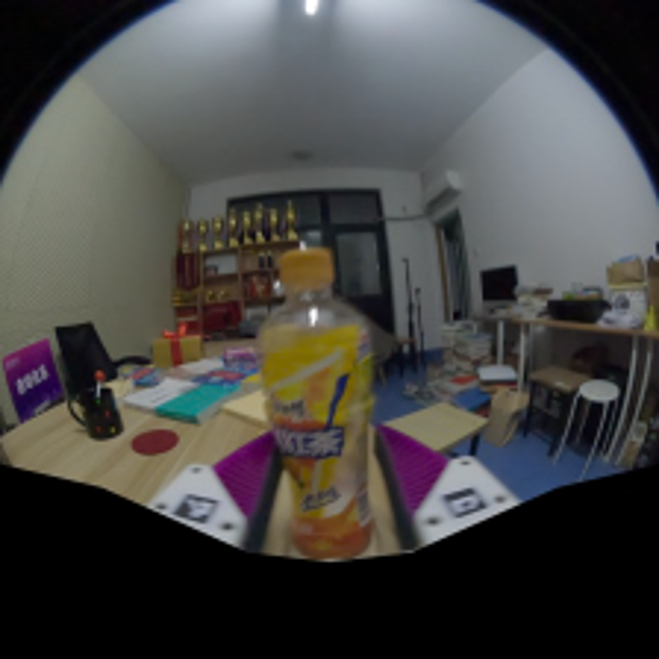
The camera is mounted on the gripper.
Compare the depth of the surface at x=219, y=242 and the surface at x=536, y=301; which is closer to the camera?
the surface at x=536, y=301
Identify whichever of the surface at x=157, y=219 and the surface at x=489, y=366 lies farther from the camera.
the surface at x=157, y=219
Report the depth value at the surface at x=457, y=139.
approx. 2.24 metres
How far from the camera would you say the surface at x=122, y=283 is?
approx. 1.89 metres
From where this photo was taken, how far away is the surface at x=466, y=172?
approx. 2.34 metres
